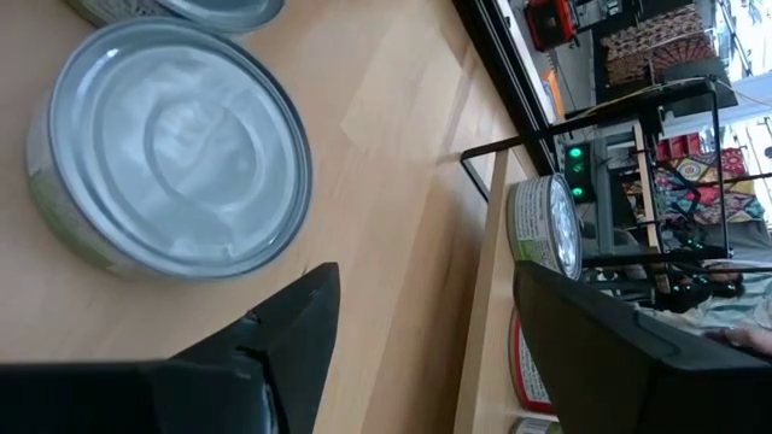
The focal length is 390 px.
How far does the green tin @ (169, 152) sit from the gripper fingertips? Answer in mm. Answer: ~86 mm
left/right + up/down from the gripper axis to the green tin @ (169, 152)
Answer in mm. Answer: 77 mm left; 32 mm up
